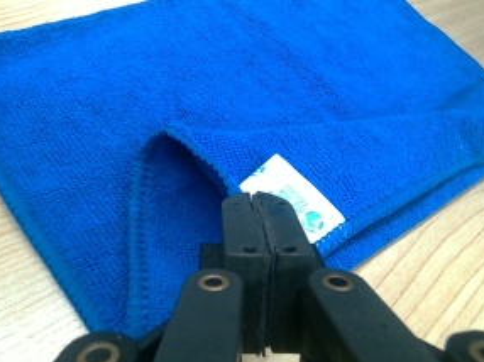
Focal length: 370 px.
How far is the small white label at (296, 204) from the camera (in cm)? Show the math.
Actual size ≈ 3.3 cm
Endpoints: (258, 169), (328, 233)
Size in the image = √((328 − 258)² + (233 − 169)²) = 95 px
Distance = focal length × actual size ÷ size in the image = 370 × 3.3 ÷ 95 = 12.9 cm
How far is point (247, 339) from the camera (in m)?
0.080
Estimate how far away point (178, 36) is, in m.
0.191
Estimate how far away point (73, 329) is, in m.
0.114
